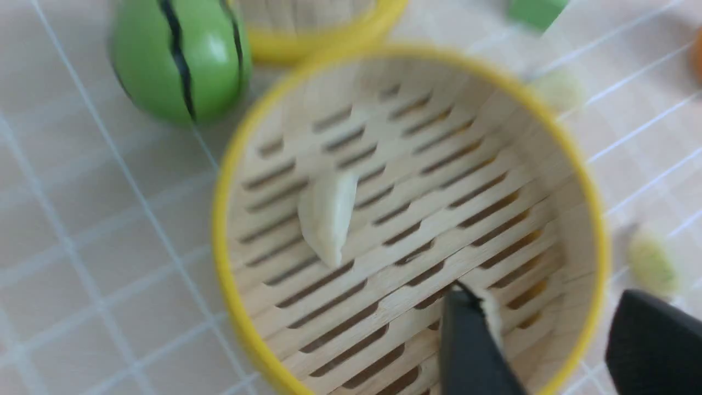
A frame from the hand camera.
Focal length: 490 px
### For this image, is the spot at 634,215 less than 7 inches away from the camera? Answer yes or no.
No.

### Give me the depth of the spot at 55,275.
298 millimeters.

